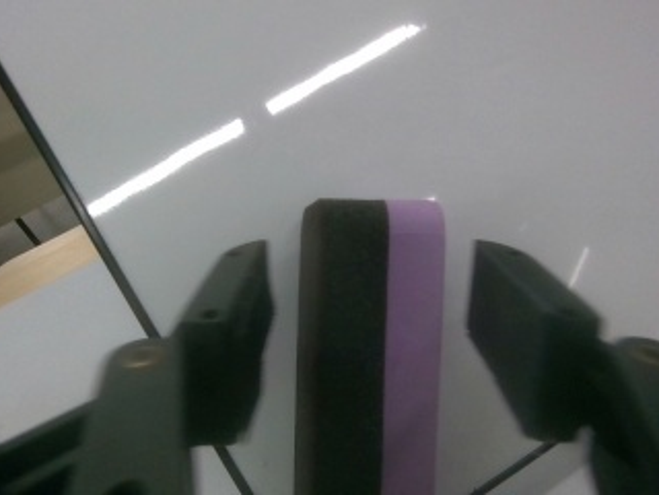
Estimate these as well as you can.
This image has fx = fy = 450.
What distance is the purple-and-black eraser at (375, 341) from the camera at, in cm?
about 11.4 centimetres
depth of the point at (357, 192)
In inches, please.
about 5.6 inches
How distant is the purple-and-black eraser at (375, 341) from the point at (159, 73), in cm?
about 10.0 centimetres
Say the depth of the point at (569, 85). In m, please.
about 0.156 metres
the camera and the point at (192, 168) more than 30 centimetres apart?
no
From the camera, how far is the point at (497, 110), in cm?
about 15.1 centimetres
